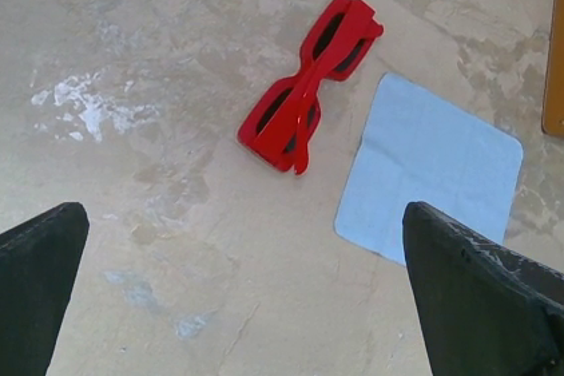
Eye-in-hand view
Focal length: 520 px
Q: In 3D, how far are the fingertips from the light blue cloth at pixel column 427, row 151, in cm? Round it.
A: 28
